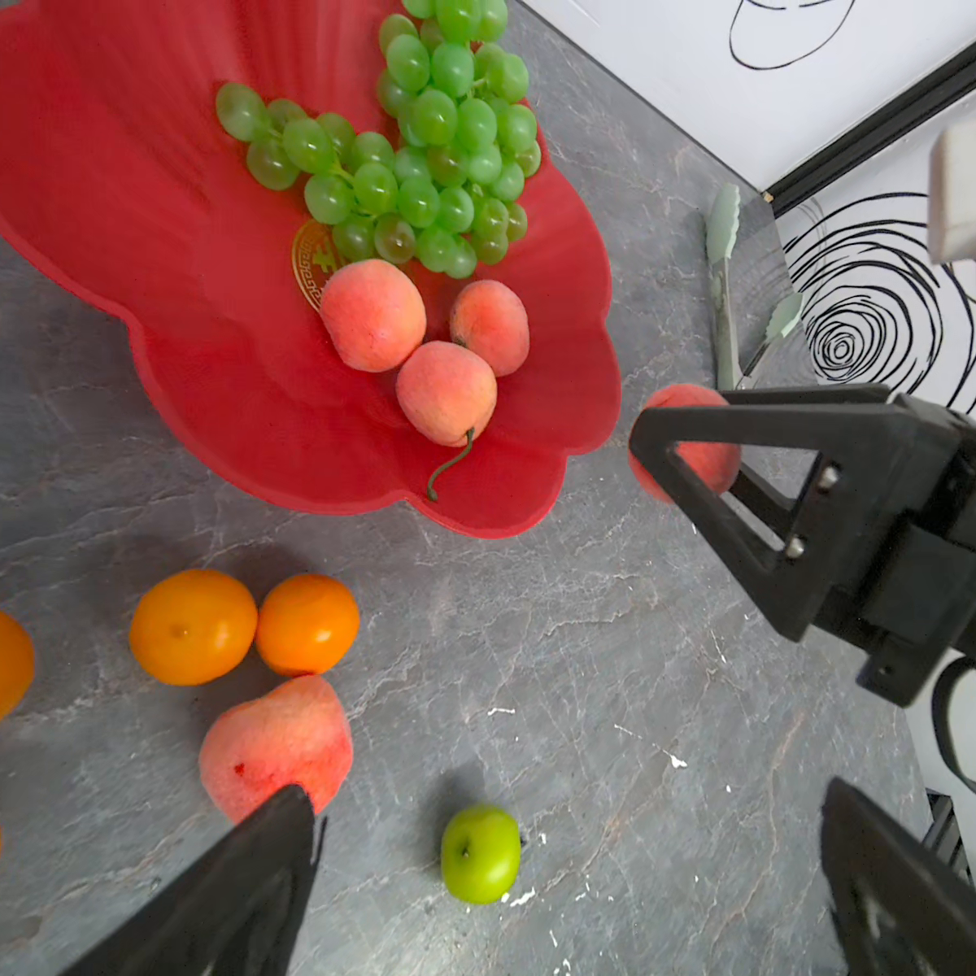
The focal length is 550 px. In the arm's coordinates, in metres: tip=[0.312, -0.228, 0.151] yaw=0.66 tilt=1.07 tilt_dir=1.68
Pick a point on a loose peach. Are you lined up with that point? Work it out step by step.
Loose peach: at (276, 748)
Where the gripper would land, going straight down: (329, 770)
Gap right in the picture ≈ -0.016 m
Gap up in the picture ≈ 0.006 m
Picture right, in the arm's axes = (cos(yaw), sin(yaw)) = (cos(0.66), sin(0.66)) = (0.790, 0.613)
Picture up, in the arm's axes = (-sin(yaw), cos(yaw)) = (-0.613, 0.790)
Move = gap right × picture right + gap up × picture up = -0.016 × (0.790, 0.613) + 0.006 × (-0.613, 0.790) = (-0.016, -0.005) m
Target = tip + move = (0.312, -0.228) + (-0.016, -0.005) = (0.296, -0.233) m
Length of the move = √((-0.016)² + (-0.005)²) = 0.017 m
Lined up (within 0.02 m)? 0.017 < 0.02, so yes
